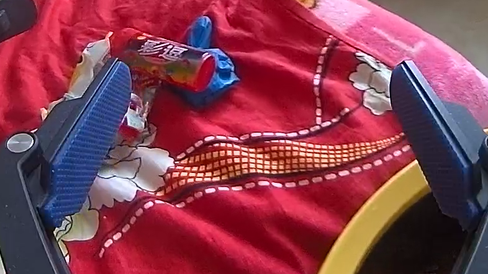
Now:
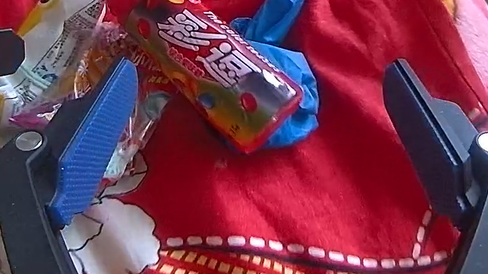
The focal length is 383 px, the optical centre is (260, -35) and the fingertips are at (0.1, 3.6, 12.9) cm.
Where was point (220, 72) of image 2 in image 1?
[170, 56]
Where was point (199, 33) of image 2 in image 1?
[157, 45]
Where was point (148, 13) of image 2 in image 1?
[132, 48]
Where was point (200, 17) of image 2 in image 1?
[156, 40]
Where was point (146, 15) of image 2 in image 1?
[131, 49]
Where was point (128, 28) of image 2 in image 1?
[125, 60]
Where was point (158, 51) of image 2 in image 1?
[141, 61]
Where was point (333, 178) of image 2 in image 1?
[256, 101]
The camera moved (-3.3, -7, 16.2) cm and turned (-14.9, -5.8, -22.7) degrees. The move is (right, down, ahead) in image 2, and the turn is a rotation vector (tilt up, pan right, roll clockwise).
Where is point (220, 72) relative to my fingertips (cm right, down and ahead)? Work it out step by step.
In image 1: (170, 56)
Lens distortion: small
Without the rotation = (170, 56) rotated by (14.9, 5.8, 22.7) degrees = (203, -76)
Parallax in y = -76 − 72 = -148 px
Pixels from centre = -76 − (-35) = -41 px
Depth = (focal length × move down − pixels from centre × move ahead) / parallax = (383 × (-7) − (-41) × 16.2) / (-148) = (-2681 − (-664.2)) / (-148) = -2016.8 / (-148) = 13.6 cm
Right of the camera = (x − centre x) × depth / focal length = (220 − 260) × 13.6 / 383 = -1.4 cm
Down from the camera = (y − centre y) × depth / focal length = (72 − (-35)) × 13.6 / 383 = 3.8 cm
From the fingertips = (right, down, depth) − fingertips = (-1.4, 3.8, 13.6) − (0.1, 3.6, 12.9) = (-1.5, 0.2, 0.7) cm
Is that point where the fingertips would close? maybe
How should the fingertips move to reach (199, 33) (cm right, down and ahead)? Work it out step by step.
In image 1: (157, 45)
Lens distortion: small
Without the rotation = (157, 45) rotated by (14.9, 5.8, 22.7) degrees = (195, -91)
Parallax in y = -91 − 33 = -124 px
Pixels from centre = -91 − (-35) = -56 px
Depth = (focal length × move down − pixels from centre × move ahead) / parallax = (383 × (-7) − (-56) × 16.2) / (-124) = (-2681 − (-907.2)) / (-124) = -1773.8 / (-124) = 14.3 cm
Right of the camera = (x − centre x) × depth / focal length = (199 − 260) × 14.3 / 383 = -2.3 cm
Down from the camera = (y − centre y) × depth / focal length = (33 − (-35)) × 14.3 / 383 = 2.5 cm
From the fingertips = (right, down, depth) − fingertips = (-2.3, 2.5, 14.3) − (0.1, 3.6, 12.9) = (-2.4, -1.1, 1.4) cm
Is that point where the fingertips would close? no
